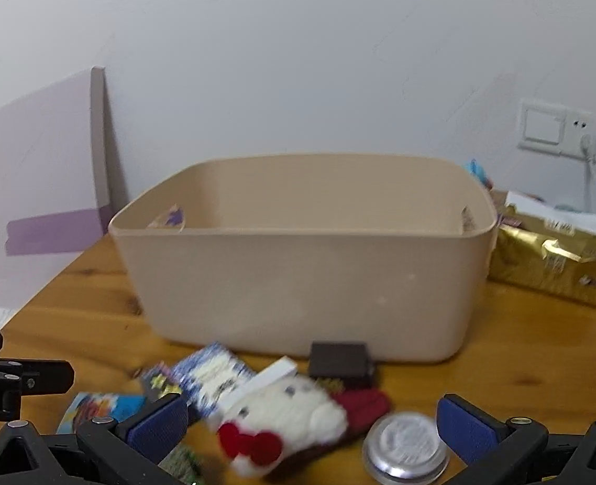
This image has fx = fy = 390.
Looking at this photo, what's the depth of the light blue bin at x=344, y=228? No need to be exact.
light blue bin not visible
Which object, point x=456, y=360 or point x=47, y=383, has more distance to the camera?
point x=456, y=360
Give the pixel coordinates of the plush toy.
x=279, y=423
